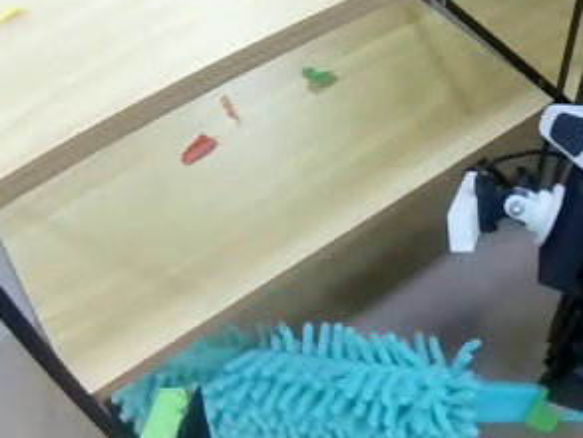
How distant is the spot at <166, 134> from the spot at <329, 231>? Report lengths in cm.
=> roughly 15.4 cm
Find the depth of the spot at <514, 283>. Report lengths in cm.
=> It's about 61.0 cm away.
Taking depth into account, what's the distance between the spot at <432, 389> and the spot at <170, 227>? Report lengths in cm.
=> approx 20.9 cm
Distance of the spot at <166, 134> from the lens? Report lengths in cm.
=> Around 53.6 cm.
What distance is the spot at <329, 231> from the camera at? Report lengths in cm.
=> The camera is 46.9 cm from the spot at <329, 231>.
